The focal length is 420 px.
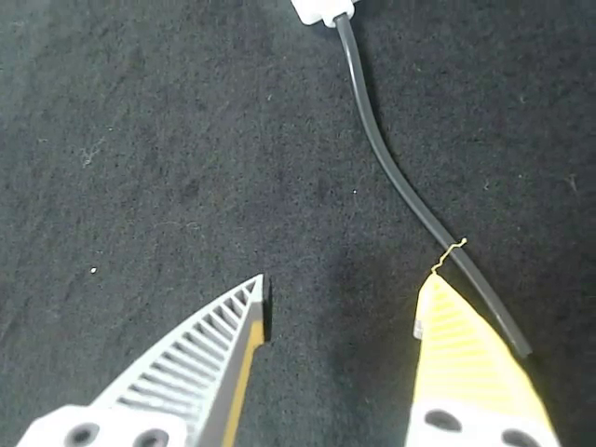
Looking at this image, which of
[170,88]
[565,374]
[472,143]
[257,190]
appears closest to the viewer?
[565,374]

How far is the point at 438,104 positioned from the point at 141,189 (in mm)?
127

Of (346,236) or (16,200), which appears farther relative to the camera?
(16,200)

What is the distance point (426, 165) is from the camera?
150 mm

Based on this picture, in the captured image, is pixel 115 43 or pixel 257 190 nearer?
pixel 257 190

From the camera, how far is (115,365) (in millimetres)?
175

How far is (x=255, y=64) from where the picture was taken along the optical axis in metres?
0.181

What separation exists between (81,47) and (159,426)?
0.204m

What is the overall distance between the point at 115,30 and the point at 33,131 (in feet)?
0.215

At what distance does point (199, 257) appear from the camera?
172mm

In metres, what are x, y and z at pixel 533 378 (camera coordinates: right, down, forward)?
(0.074, 0.048, 0.128)

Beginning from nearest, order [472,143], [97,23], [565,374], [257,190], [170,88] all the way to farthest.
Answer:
[565,374]
[472,143]
[257,190]
[170,88]
[97,23]

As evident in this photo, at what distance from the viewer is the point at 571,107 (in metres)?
0.139

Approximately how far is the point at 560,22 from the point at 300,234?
116mm

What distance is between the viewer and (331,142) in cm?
16.3

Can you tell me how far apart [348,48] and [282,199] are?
0.063 m

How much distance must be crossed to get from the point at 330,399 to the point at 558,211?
3.80 inches

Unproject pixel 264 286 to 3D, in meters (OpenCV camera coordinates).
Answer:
(-0.007, 0.020, 0.123)

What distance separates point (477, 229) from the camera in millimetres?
141

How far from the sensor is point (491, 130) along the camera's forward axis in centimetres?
14.6

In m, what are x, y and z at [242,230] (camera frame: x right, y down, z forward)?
(-0.018, 0.005, 0.168)

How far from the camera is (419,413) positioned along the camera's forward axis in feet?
0.226

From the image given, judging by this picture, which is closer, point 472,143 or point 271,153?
point 472,143
